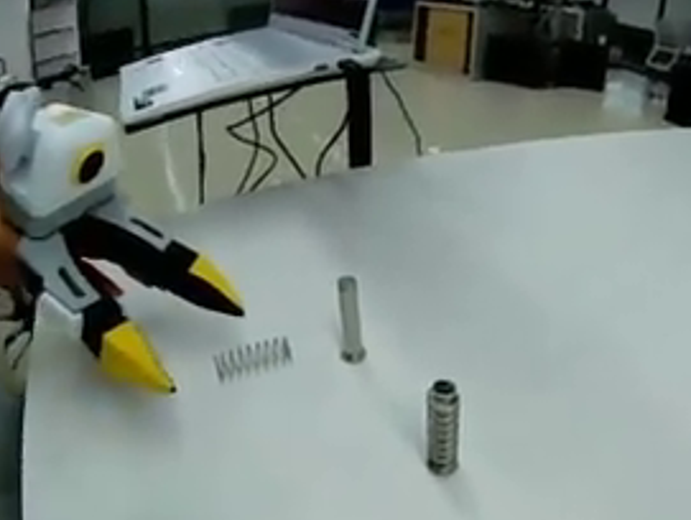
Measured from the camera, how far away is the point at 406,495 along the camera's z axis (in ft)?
0.84

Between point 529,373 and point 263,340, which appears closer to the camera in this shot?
point 529,373

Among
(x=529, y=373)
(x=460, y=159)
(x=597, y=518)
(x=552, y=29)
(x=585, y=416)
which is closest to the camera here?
(x=597, y=518)

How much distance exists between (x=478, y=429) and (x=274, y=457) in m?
0.12

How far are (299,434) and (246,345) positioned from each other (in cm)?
9.6

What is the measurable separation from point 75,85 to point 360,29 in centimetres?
178.9

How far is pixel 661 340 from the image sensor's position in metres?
0.34

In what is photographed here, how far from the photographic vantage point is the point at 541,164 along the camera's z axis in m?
0.67

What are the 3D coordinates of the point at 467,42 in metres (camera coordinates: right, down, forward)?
(1.083, -2.143, 4.868)

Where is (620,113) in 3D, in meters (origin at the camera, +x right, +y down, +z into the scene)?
(2.268, -1.325, 4.076)

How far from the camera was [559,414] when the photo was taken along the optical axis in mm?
292

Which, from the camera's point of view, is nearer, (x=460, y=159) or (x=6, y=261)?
(x=6, y=261)

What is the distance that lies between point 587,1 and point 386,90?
8.869ft

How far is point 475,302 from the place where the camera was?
0.40 meters

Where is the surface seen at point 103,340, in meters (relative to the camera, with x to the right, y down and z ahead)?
(-0.136, 0.039, 0.276)

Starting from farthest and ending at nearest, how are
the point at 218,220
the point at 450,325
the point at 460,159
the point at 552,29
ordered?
1. the point at 552,29
2. the point at 460,159
3. the point at 218,220
4. the point at 450,325

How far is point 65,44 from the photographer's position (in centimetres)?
557.6

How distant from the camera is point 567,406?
0.30 metres

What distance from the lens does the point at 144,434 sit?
1.004 ft

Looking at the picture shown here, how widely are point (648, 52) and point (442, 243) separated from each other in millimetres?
5665

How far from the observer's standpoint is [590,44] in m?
4.74

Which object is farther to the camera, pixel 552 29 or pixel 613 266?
pixel 552 29

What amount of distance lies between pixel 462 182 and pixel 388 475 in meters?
0.42
